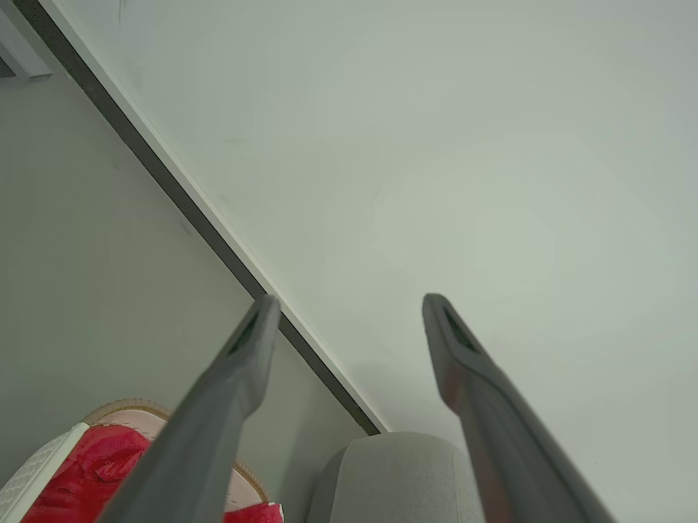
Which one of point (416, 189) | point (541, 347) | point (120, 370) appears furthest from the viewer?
point (541, 347)

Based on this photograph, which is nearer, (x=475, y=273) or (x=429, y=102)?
(x=429, y=102)

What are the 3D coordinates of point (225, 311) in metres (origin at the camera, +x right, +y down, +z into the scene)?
(-0.257, 0.105, 0.727)

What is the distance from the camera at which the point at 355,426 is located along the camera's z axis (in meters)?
0.982

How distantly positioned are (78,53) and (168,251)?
36.1cm

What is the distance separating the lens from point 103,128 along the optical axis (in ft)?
2.082

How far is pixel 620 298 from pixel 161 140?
3.048 ft

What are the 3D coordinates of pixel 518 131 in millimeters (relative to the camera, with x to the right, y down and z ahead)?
(269, -206, 572)

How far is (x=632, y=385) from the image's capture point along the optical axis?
785mm

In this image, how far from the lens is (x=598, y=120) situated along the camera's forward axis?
549mm

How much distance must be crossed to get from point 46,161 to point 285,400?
0.619 meters

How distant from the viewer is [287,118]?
61.0cm

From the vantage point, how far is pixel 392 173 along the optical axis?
0.634 meters

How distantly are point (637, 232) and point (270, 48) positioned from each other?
2.280ft

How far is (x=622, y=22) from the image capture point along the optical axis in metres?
0.486

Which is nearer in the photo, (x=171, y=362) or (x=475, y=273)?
(x=171, y=362)

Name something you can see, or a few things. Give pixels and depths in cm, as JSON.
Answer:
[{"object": "basket", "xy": [33, 469], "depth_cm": 26.6}]

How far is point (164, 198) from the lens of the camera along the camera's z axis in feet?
2.292
